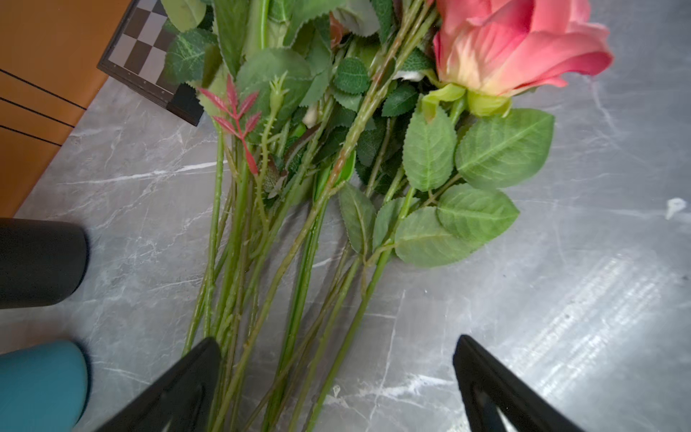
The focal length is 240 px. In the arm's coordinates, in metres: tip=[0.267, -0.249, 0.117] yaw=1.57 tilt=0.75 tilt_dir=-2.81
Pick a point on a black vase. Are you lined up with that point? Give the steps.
Black vase: pixel (51, 276)
Spot straight below the gripper: (376, 310)
Gap right in the picture ≈ -0.362 m
Gap up in the picture ≈ 0.025 m
Picture right, in the arm's axes = (cos(yaw), sin(yaw)) = (cos(1.57), sin(1.57)) = (0.001, 1.000)
Picture up, in the arm's axes = (-sin(yaw), cos(yaw)) = (-1.000, 0.001)
Move = gap right × picture right + gap up × picture up = -0.362 × (0.001, 1.000) + 0.025 × (-1.000, 0.001) = (-0.025, -0.362) m
New position = tip + move = (0.267, -0.249) + (-0.025, -0.362) = (0.242, -0.611) m
Distance to move = √((-0.025)² + (-0.362)²) = 0.363 m
Lined up (within 0.02 m)? 0.363 ≥ 0.02, so no
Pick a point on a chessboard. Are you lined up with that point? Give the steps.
Chessboard: pixel (133, 60)
Spot straight below the gripper: (376, 310)
Gap right in the picture ≈ -0.269 m
Gap up in the picture ≈ 0.257 m
Picture right, in the arm's axes = (cos(yaw), sin(yaw)) = (cos(1.57), sin(1.57)) = (0.001, 1.000)
Picture up, in the arm's axes = (-sin(yaw), cos(yaw)) = (-1.000, 0.001)
Move = gap right × picture right + gap up × picture up = -0.269 × (0.001, 1.000) + 0.257 × (-1.000, 0.001) = (-0.257, -0.269) m
New position = tip + move = (0.267, -0.249) + (-0.257, -0.269) = (0.010, -0.518) m
Distance to move = √((-0.257)² + (-0.269)²) = 0.372 m
Lined up (within 0.02 m)? 0.372 ≥ 0.02, so no
